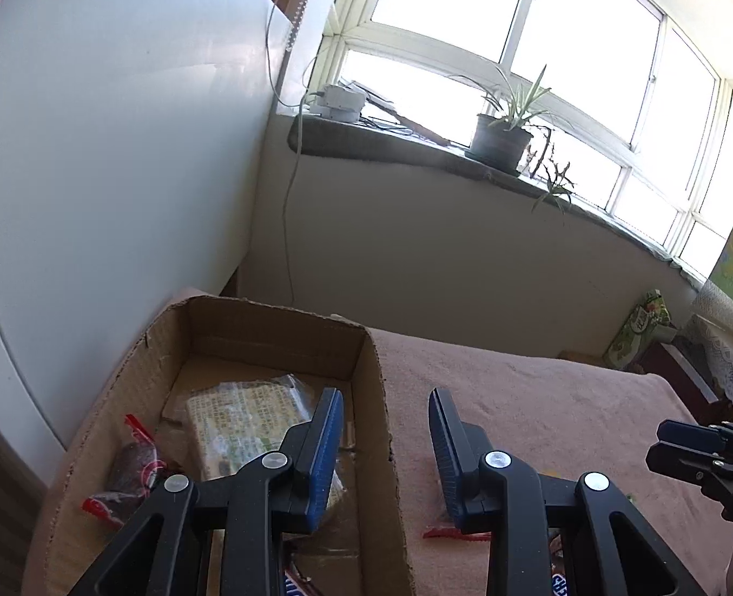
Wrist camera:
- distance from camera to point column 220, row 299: 10.0 in
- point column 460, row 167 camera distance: 25.4 in
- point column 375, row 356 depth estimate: 9.5 in
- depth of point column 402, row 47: 42.0 in
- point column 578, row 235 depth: 28.5 in
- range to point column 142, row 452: 5.6 in
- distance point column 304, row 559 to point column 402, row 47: 58.8 in
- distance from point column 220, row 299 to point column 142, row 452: 5.5 in
